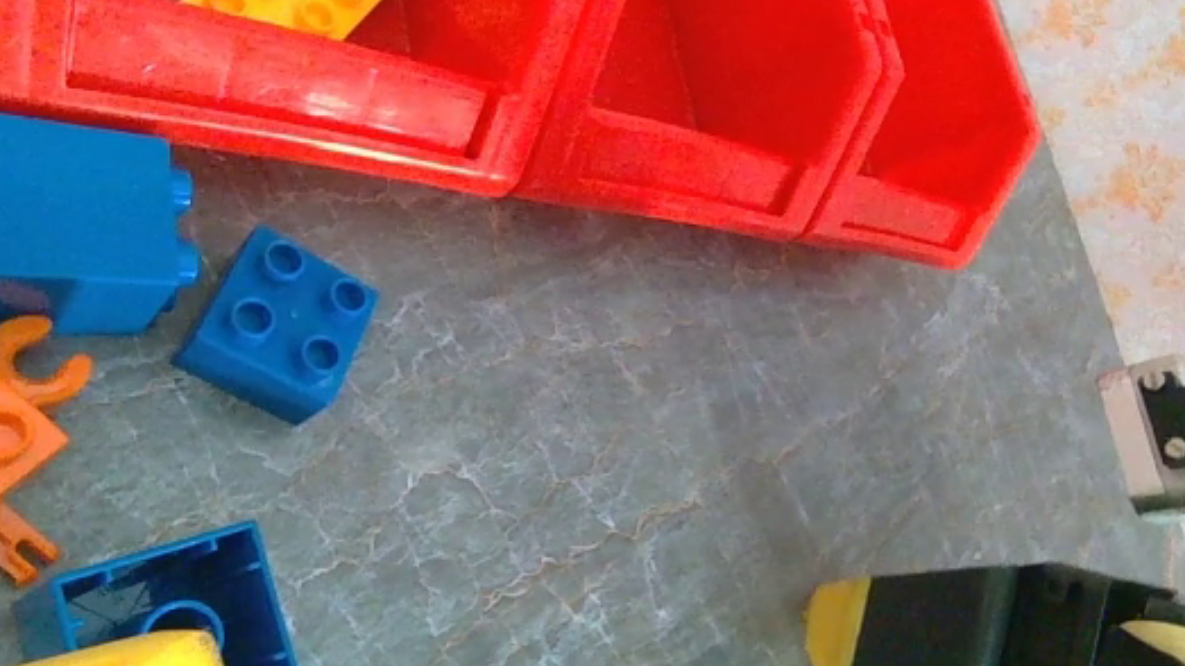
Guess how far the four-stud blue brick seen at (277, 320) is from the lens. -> It's about 19cm away.
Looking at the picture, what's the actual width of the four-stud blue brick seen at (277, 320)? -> About 3cm across.
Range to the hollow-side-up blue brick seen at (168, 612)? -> 15cm or so.
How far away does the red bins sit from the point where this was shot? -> The red bins sits about 28cm away.
